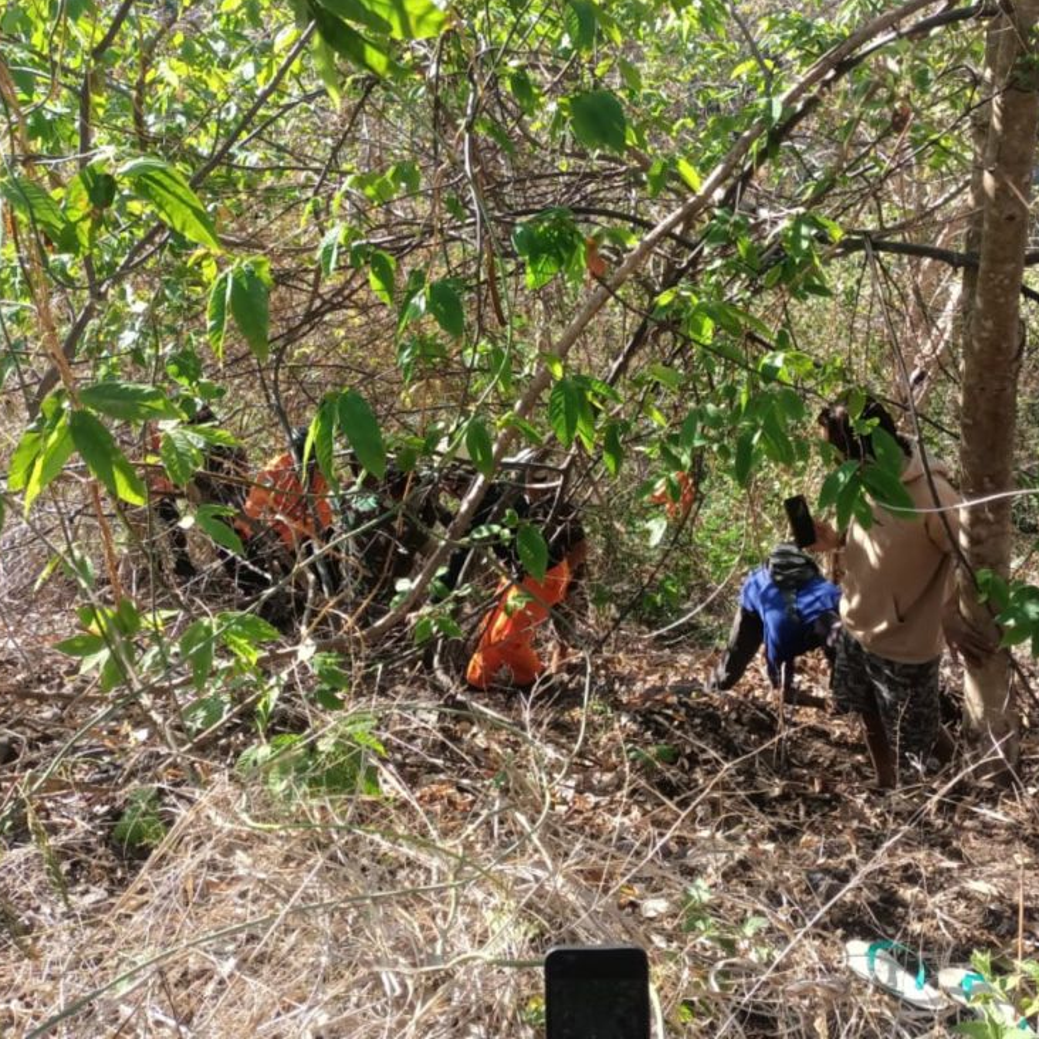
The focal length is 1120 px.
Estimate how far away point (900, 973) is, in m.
2.506
